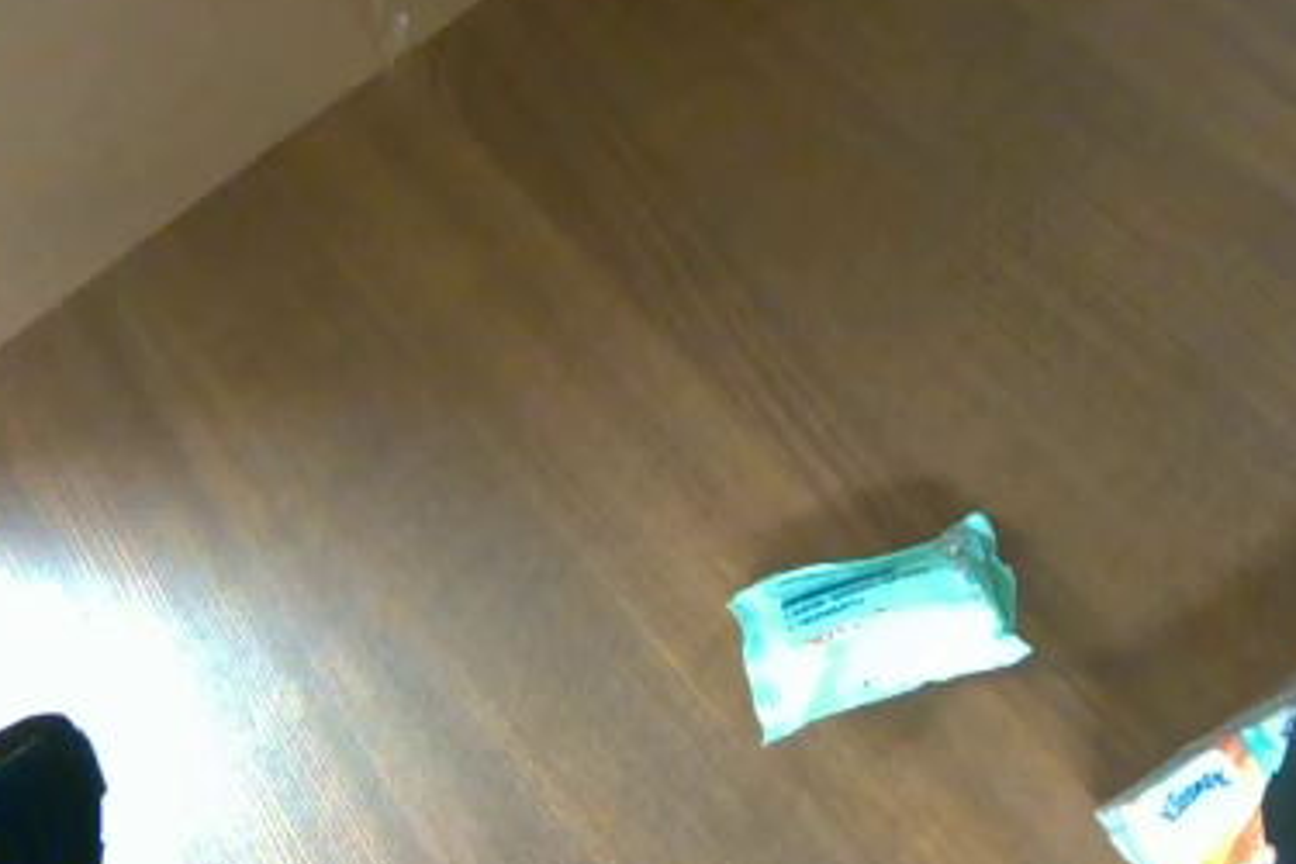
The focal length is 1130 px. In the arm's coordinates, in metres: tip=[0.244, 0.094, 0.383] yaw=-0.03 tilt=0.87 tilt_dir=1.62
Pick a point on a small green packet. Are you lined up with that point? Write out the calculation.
Small green packet: at (869, 630)
Going straight down, the gripper lands at: (807, 852)
Offset right in the image ≈ 0.027 m
Offset up in the image ≈ 0.082 m
Image right, in the arm's axes = (cos(yaw), sin(yaw)) = (cos(-0.03), sin(-0.03)) = (1.000, -0.030)
Image up, in the arm's axes = (-sin(yaw), cos(yaw)) = (0.030, 1.000)
Move = offset right * image right + offset up * image up = 0.027 * (1.000, -0.030) + 0.082 * (0.030, 1.000) = (0.029, 0.081) m
New position = tip + move = (0.244, 0.094) + (0.029, 0.081) = (0.273, 0.175) m
Distance to move = sqrt(0.029^2 + 0.081^2) = 0.086 m
Lined up (within 0.02 m)? 0.086 >= 0.02, so no
